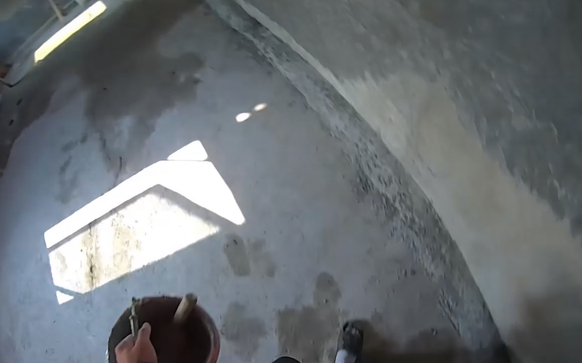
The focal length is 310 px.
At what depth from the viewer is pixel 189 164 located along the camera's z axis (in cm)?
194.6

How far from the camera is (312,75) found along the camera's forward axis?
1998mm

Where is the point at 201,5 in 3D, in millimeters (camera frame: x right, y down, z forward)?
(-730, -1694, 2491)

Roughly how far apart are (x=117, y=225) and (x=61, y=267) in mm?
629

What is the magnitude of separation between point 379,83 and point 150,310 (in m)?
1.301

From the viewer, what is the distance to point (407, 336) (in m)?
1.320

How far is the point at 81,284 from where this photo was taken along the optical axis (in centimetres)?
170.1

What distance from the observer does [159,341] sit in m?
0.715

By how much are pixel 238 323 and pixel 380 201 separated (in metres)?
1.001

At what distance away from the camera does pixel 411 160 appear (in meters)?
1.487

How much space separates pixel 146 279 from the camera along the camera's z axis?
1.634 m

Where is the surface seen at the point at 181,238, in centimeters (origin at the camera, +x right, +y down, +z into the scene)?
(-64.8, 33.8, 173.9)

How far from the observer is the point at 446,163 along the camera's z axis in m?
1.205

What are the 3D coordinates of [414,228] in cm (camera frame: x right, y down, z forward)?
(66.2, 22.2, 154.2)

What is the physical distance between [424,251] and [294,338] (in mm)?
811

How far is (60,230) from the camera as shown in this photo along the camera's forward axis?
1860 millimetres

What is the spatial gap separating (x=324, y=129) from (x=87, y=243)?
179.0 cm
